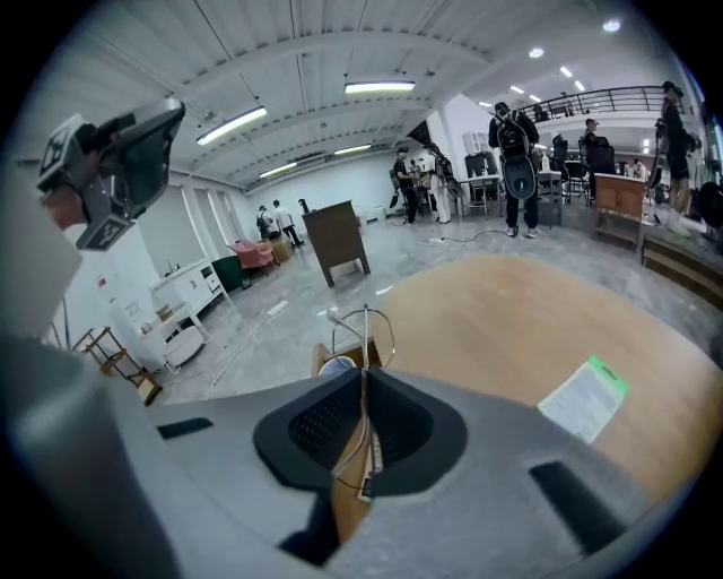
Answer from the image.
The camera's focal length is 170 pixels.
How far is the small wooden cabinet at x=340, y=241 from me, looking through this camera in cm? 157 centimetres
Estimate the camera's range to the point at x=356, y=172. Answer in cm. 509 centimetres
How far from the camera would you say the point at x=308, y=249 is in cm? 432 centimetres
